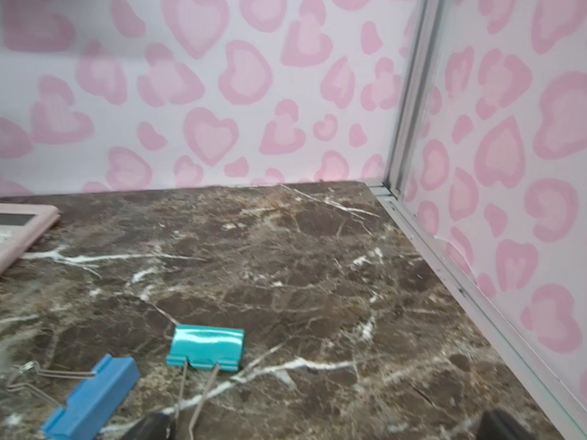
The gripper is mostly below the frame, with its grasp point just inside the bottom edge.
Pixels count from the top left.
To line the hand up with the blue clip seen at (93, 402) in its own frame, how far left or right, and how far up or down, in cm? left by 13.9 cm / down by 7.6 cm
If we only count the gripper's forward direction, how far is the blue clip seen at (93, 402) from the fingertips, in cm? 7.1 cm
